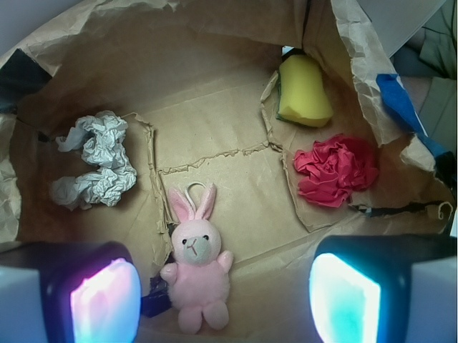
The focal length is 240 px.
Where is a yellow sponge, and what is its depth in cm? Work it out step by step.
Pixel: (304, 92)
Edge pixels: (278, 87), (323, 88)
Size in the image = √((323 − 278)² + (88 − 87)²) = 45 px
True size ≈ 3.8 cm
Depth = focal length × true size / size in the image = 240 × 3.8 / 45 = 20.3 cm
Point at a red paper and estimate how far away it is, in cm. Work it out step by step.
Pixel: (335, 171)
Edge pixels: (304, 176), (376, 164)
Size in the image = √((376 − 304)² + (176 − 164)²) = 73 px
True size ≈ 5.5 cm
Depth = focal length × true size / size in the image = 240 × 5.5 / 73 = 18.1 cm
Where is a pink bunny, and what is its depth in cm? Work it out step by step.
Pixel: (197, 268)
Edge pixels: (173, 256), (233, 260)
Size in the image = √((233 − 173)² + (260 − 256)²) = 60 px
True size ≈ 4.5 cm
Depth = focal length × true size / size in the image = 240 × 4.5 / 60 = 18.0 cm
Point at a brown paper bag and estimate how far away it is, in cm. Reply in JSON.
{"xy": [215, 64], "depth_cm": 21.9}
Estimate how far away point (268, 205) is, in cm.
20.2
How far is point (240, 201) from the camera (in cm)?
20.2
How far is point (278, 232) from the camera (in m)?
0.20
